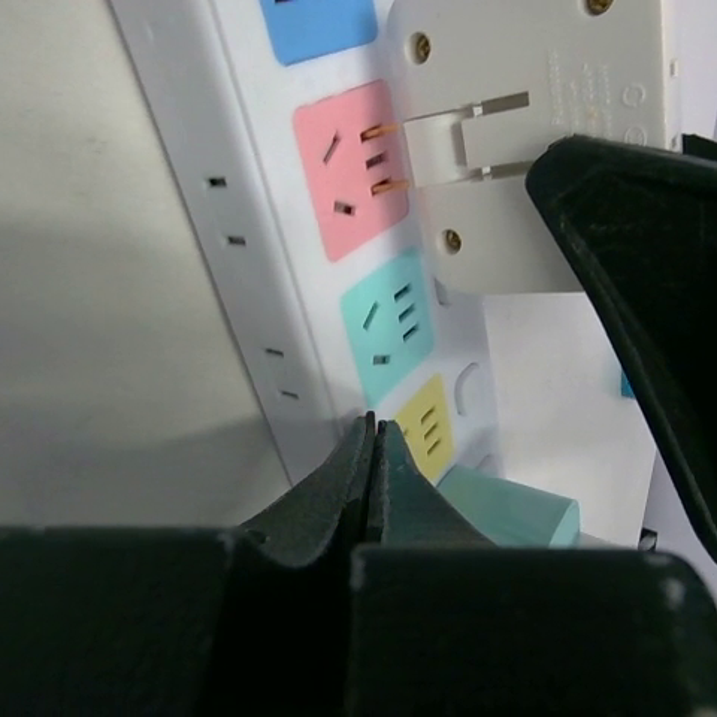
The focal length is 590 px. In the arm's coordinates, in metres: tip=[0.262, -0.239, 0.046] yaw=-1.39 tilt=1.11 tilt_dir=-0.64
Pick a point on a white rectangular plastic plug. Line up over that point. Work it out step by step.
White rectangular plastic plug: at (498, 78)
Where the gripper would land: (377, 431)
Error right in the picture ≈ 0.002 m
Error up in the picture ≈ 0.080 m
Picture right, in the arm's axes = (cos(yaw), sin(yaw)) = (cos(-1.39), sin(-1.39)) = (0.180, -0.984)
Picture up, in the arm's axes = (-sin(yaw), cos(yaw)) = (0.984, 0.180)
Move = error right × picture right + error up × picture up = 0.002 × (0.180, -0.984) + 0.080 × (0.984, 0.180) = (0.079, 0.012) m
New position = tip + move = (0.262, -0.239) + (0.079, 0.012) = (0.341, -0.227) m
Distance to move = √(0.079² + 0.012²) = 0.080 m
Lined up already (within 0.02 m)? 0.080 ≥ 0.02, so no
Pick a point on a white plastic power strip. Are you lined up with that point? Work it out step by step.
White plastic power strip: at (218, 90)
Where the gripper would land: (377, 431)
Error right in the picture ≈ -0.038 m
Error up in the picture ≈ 0.075 m
Picture right, in the arm's axes = (cos(yaw), sin(yaw)) = (cos(-1.39), sin(-1.39)) = (0.180, -0.984)
Picture up, in the arm's axes = (-sin(yaw), cos(yaw)) = (0.984, 0.180)
Move = error right × picture right + error up × picture up = -0.038 × (0.180, -0.984) + 0.075 × (0.984, 0.180) = (0.067, 0.051) m
New position = tip + move = (0.262, -0.239) + (0.067, 0.051) = (0.329, -0.188) m
Distance to move = √(0.067² + 0.051²) = 0.084 m
Lined up (within 0.02 m)? 0.084 ≥ 0.02, so no
